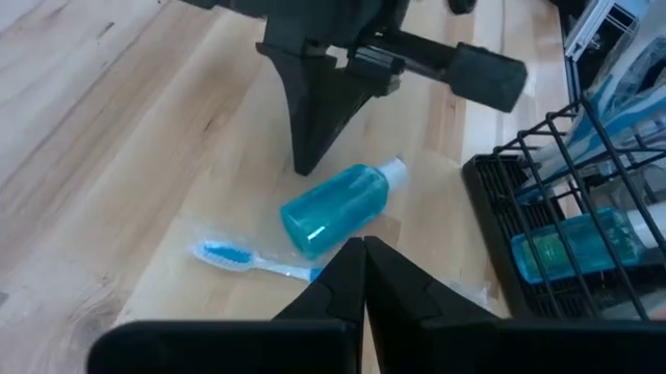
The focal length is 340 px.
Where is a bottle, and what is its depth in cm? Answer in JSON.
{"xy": [343, 203], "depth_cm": 20.4}
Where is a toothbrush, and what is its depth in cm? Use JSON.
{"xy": [221, 254], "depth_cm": 17.0}
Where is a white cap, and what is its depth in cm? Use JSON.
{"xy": [393, 169], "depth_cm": 23.9}
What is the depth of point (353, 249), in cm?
9.3
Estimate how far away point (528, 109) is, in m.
0.356
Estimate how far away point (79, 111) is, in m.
0.187
